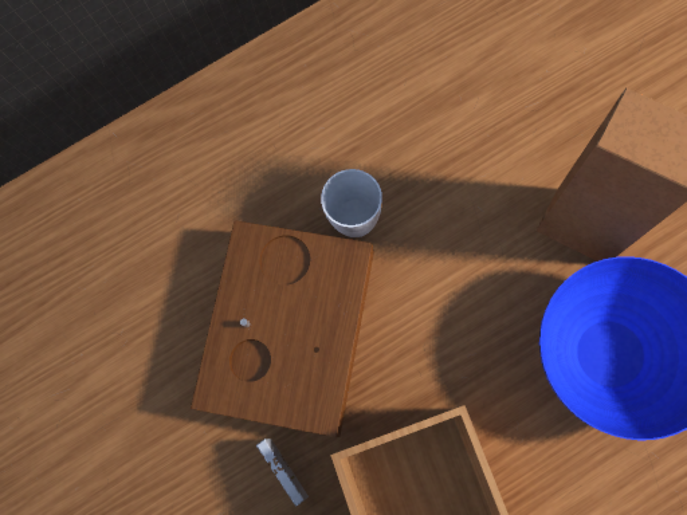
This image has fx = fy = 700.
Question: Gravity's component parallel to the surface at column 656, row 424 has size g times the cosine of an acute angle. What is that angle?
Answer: 28 degrees

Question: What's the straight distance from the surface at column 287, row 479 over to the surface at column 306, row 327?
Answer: 119 millimetres

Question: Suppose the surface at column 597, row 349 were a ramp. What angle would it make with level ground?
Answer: 0 degrees

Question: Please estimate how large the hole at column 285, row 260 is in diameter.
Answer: 43 millimetres

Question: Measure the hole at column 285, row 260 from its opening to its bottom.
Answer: 4 millimetres

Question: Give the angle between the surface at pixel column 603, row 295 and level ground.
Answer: 45 degrees

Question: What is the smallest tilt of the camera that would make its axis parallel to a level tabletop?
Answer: 76 degrees

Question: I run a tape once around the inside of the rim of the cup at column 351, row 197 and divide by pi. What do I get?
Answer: 47 millimetres

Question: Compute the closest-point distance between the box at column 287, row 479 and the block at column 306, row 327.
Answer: 12 millimetres

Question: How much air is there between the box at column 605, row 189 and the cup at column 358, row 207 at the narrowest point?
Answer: 133 millimetres

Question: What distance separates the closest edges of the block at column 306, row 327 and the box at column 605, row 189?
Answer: 142 millimetres

